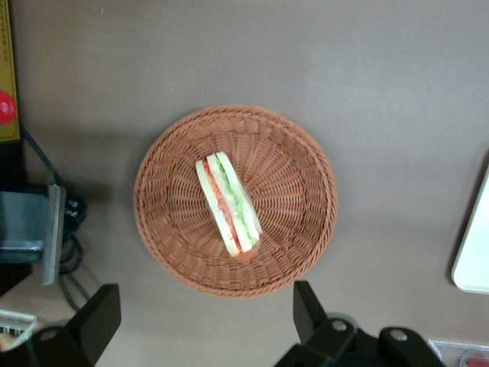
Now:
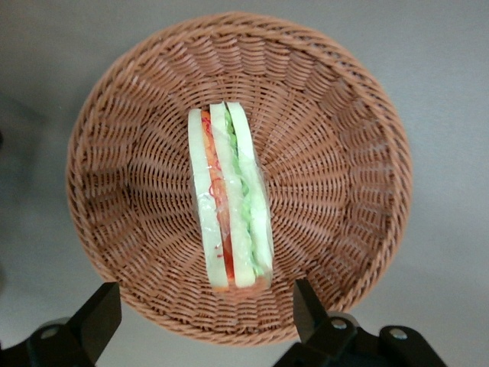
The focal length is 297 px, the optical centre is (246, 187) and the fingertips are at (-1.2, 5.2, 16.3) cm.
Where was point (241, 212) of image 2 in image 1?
[237, 213]
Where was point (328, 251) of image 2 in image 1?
[302, 224]
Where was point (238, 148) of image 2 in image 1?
[228, 179]
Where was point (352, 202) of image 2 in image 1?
[308, 190]
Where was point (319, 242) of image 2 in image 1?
[295, 220]
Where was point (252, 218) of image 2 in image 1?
[243, 215]
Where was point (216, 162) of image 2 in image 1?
[218, 189]
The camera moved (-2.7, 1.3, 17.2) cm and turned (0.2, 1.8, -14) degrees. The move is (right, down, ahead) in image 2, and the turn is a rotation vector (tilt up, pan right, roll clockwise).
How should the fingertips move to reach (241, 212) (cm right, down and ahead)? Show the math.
Same point in image 1: (237, 213)
Lens distortion: small
With the camera's turn undone = (237, 213) rotated by (-0.2, -1.8, 14) degrees = (222, 210)
Parallax in x = 222 - 241 = -19 px
Pixels from centre = 222 - 246 = -24 px
Depth = (focal length * move right - pixels from centre * move ahead) / parallax = (297 * (-2.7) - (-24) * 17.2) / (-19) = (-801.9 - (-412.8)) / (-19) = -389.1 / (-19) = 20.5 cm
Right of the camera = (x - centre x) * depth / focal length = (241 - 246) * 20.5 / 297 = -0.3 cm
Down from the camera = (y - centre y) * depth / focal length = (212 - 187) * 20.5 / 297 = 1.7 cm
From the fingertips = (right, down, depth) - fingertips = (-0.3, 1.7, 20.5) - (-1.2, 5.2, 16.3) = (0.9, -3.5, 4.2) cm
If I closed now, would that point be between the fingertips? no
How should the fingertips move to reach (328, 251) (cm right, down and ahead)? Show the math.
Same point in image 1: (302, 224)
Lens distortion: small
With the camera's turn undone = (302, 224) rotated by (-0.2, -1.8, 14) degrees = (282, 236)
Parallax in x = 282 - 328 = -46 px
Pixels from centre = 282 - 246 = 36 px
Depth = (focal length * move right - pixels from centre * move ahead) / parallax = (297 * (-2.7) - 36 * 17.2) / (-46) = (-801.9 - 619.2) / (-46) = -1421.1 / (-46) = 30.9 cm
Right of the camera = (x - centre x) * depth / focal length = (328 - 246) * 30.9 / 297 = 8.5 cm
Down from the camera = (y - centre y) * depth / focal length = (251 - 187) * 30.9 / 297 = 6.7 cm
From the fingertips = (right, down, depth) - fingertips = (8.5, 6.7, 30.9) - (-1.2, 5.2, 16.3) = (9.7, 1.5, 14.6) cm
If I closed now, would that point be between the fingertips? no
